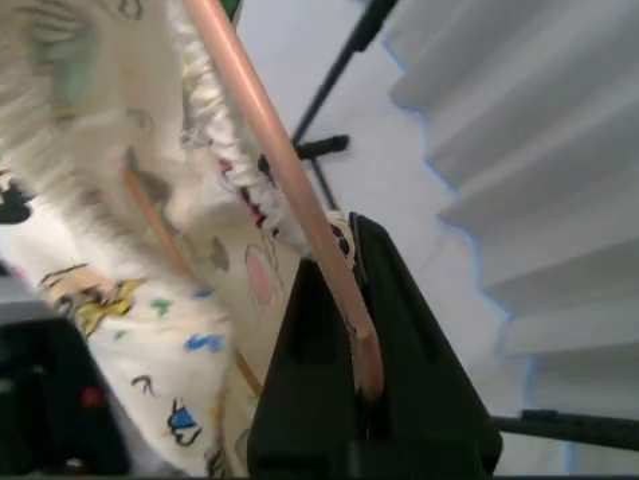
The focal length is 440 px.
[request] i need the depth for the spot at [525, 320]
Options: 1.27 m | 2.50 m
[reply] 1.27 m
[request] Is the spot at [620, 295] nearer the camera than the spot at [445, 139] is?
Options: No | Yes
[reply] Yes
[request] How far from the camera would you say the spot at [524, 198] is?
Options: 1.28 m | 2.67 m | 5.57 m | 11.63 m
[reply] 1.28 m
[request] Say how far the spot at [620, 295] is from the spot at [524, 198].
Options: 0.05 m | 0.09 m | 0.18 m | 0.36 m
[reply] 0.36 m
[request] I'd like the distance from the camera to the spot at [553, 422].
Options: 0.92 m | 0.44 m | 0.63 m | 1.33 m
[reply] 0.63 m
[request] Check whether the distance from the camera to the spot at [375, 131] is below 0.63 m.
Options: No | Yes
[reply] No
